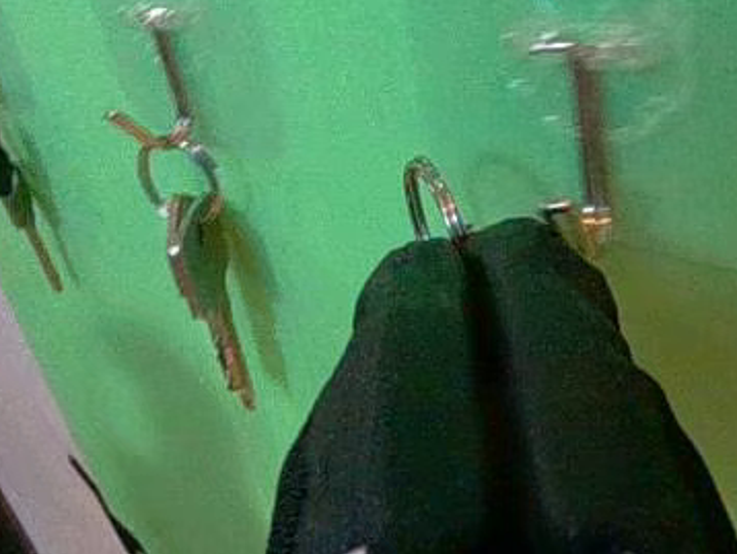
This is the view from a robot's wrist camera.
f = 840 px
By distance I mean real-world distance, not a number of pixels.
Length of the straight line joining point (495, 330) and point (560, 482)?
0.019 metres
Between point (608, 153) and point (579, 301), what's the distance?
0.027 metres
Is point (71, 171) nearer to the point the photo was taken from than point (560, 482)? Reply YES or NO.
NO
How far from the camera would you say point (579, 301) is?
0.079 metres
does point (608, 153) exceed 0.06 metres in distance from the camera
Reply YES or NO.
YES
